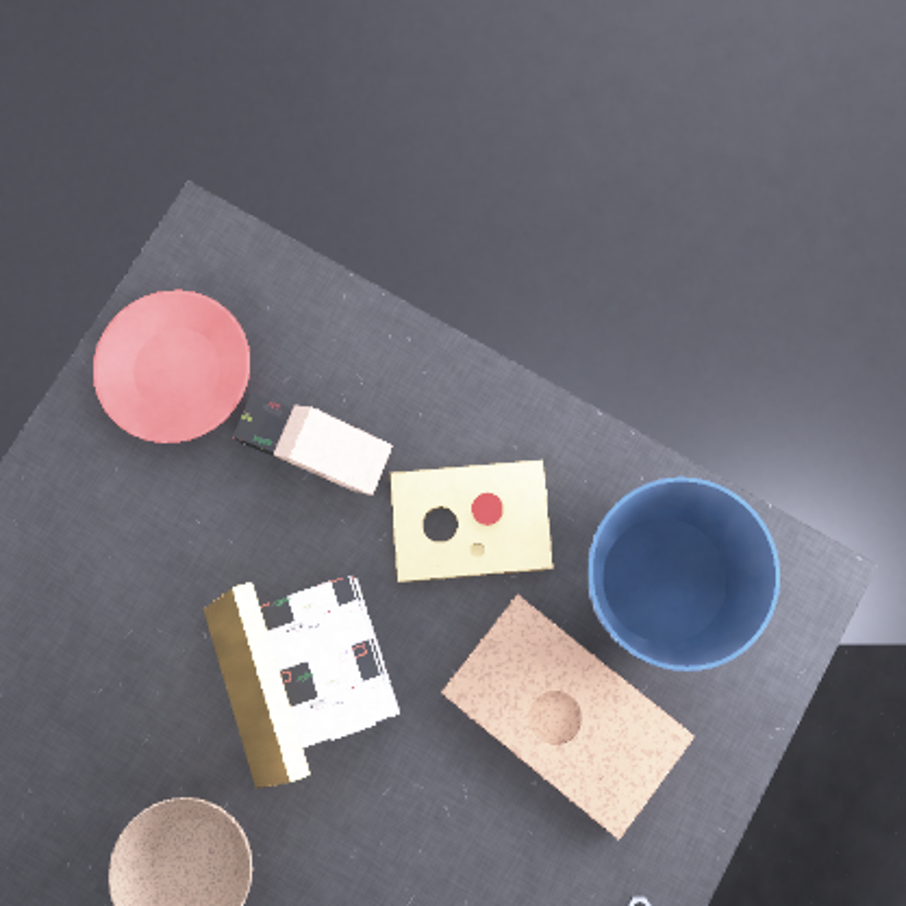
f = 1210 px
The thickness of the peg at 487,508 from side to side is 3 centimetres.
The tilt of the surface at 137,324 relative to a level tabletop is 33°.
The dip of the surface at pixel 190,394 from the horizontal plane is 1°.
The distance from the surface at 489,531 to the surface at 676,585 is 18 centimetres.
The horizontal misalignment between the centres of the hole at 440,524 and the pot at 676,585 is 21 centimetres.
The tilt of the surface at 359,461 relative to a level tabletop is 34°.
